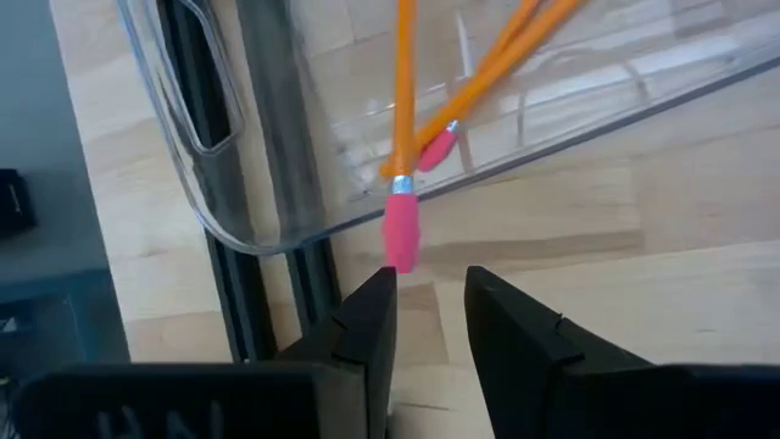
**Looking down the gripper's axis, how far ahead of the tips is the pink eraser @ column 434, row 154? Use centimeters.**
11.6 cm

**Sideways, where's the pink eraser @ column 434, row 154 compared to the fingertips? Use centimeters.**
1.1 cm to the right

